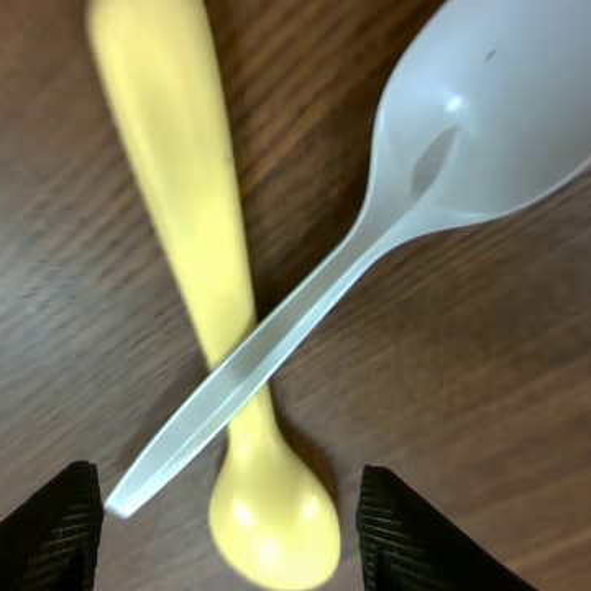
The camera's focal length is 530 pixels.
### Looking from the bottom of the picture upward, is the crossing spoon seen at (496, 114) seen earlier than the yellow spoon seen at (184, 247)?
no

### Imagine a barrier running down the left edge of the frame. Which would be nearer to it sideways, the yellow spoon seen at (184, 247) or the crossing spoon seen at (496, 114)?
the yellow spoon

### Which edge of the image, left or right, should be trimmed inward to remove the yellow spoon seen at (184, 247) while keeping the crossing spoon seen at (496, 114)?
left

